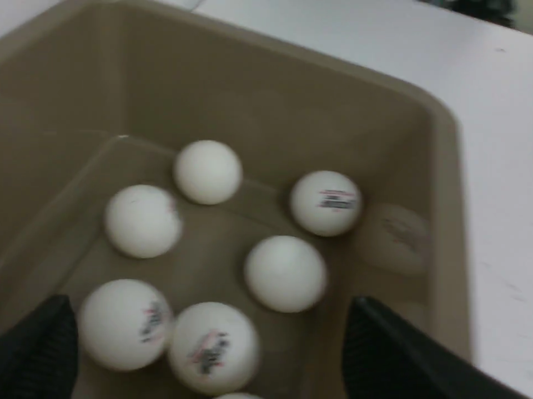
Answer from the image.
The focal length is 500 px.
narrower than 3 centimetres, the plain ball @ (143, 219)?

No.

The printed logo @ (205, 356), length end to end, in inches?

0.8 inches.

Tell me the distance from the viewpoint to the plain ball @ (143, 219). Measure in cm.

26.2 centimetres.

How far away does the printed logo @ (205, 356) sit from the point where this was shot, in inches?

8.6 inches.

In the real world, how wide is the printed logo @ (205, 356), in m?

0.012 metres.

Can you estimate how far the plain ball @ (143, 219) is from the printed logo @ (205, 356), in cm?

8.0 centimetres.

